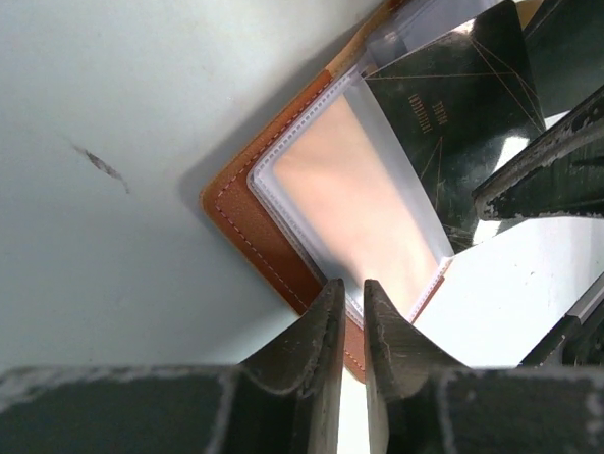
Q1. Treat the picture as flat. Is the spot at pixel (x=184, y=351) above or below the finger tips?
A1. In the picture, the spot at pixel (x=184, y=351) is below the finger tips.

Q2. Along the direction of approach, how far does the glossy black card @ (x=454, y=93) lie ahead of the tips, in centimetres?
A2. It's 5.0 centimetres.

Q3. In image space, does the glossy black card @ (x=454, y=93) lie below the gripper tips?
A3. No.

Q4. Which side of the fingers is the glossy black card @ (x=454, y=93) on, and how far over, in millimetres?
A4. 35 millimetres to the right, roughly.

